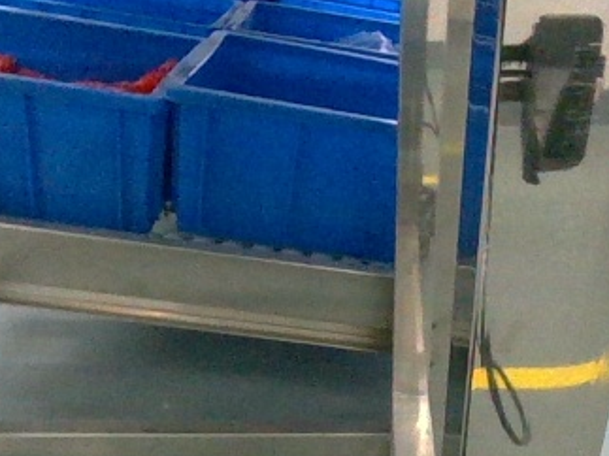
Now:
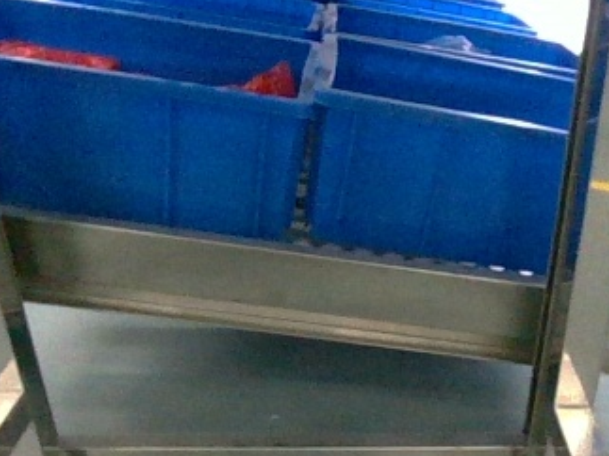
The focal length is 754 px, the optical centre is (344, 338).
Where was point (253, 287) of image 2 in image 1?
[118, 278]
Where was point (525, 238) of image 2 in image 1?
[387, 230]
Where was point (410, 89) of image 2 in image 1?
[304, 85]
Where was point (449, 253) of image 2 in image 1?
[315, 245]
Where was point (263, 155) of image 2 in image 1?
[122, 150]
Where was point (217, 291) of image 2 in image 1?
[83, 282]
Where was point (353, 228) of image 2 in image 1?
[219, 221]
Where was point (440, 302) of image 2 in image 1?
[300, 293]
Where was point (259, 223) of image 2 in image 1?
[125, 216]
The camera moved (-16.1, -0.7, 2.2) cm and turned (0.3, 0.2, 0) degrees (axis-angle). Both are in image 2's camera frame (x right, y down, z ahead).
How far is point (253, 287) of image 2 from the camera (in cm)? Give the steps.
Same point in image 1: (118, 278)
Lens distortion: small
Corrected for the turn = (118, 278) rotated by (-0.3, -0.2, 0) degrees = (115, 282)
Parallax in x = 115 - 253 = -138 px
Pixels from centre = 115 - 344 = -229 px
Depth = (focal length * move right - pixels from centre * move ahead) / parallax = (754 * (-16.1) - (-229) * 2.2) / (-138) = (-12139.4 - (-503.8)) / (-138) = -11635.6 / (-138) = 84.3 cm
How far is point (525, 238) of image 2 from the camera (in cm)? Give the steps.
Same point in image 1: (387, 230)
Lens distortion: small
Corrected for the turn = (387, 230) rotated by (-0.3, -0.2, 0) degrees = (384, 234)
Parallax in x = 384 - 525 = -141 px
Pixels from centre = 384 - 344 = 40 px
Depth = (focal length * move right - pixels from centre * move ahead) / parallax = (754 * (-16.1) - 40 * 2.2) / (-141) = (-12139.4 - 88) / (-141) = -12227.4 / (-141) = 86.7 cm
